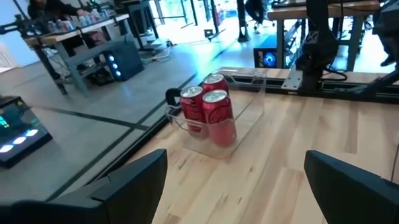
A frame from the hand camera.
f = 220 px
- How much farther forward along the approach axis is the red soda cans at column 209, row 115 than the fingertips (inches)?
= 14.1
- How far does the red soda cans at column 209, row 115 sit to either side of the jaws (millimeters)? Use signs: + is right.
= -27
